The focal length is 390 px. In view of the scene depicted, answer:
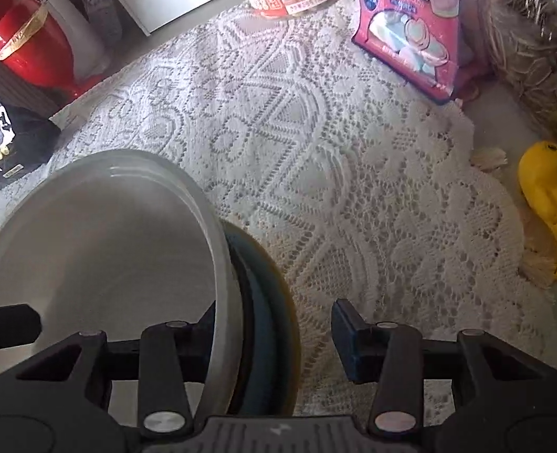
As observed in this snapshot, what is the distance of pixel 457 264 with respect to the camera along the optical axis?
189 millimetres

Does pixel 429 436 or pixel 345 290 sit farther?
pixel 345 290

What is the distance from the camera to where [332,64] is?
305 mm

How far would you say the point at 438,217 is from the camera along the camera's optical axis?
20.7 cm

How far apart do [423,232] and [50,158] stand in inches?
18.45

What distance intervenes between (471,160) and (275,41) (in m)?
0.24

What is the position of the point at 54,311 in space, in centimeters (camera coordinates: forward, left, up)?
(15.2, 10.0, -3.9)

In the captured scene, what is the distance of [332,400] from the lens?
18.4cm

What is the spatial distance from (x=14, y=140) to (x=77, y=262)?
38.2 cm

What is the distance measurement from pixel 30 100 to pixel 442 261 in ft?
5.74

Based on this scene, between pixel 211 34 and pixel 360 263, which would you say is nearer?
pixel 360 263

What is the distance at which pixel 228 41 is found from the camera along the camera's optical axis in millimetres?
403

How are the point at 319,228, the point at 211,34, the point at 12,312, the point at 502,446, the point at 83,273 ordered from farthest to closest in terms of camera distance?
1. the point at 211,34
2. the point at 319,228
3. the point at 83,273
4. the point at 12,312
5. the point at 502,446

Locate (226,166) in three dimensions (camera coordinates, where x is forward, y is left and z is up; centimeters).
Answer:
(29.9, 4.1, 4.6)

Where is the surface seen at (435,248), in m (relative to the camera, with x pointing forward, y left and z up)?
(0.200, -0.085, -0.012)

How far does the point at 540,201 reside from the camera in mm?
166

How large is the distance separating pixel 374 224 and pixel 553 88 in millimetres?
127

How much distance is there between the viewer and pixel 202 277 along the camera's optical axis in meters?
0.15

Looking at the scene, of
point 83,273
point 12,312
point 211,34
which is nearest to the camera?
point 12,312

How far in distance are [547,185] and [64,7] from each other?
1.84m

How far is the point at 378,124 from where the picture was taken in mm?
256

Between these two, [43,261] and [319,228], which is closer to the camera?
[43,261]

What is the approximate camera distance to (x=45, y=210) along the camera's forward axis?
5.68 inches
